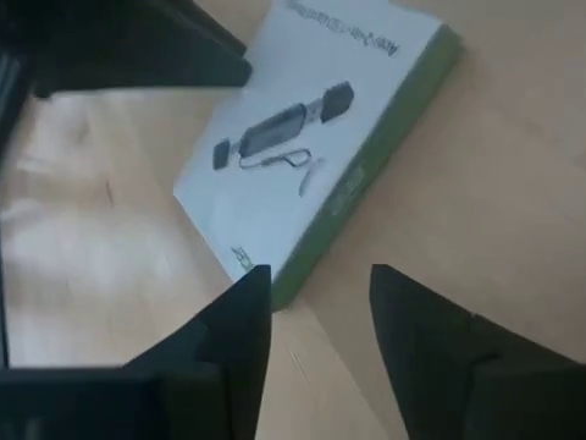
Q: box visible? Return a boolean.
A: True
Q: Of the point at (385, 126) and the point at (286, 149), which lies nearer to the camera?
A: The point at (385, 126).
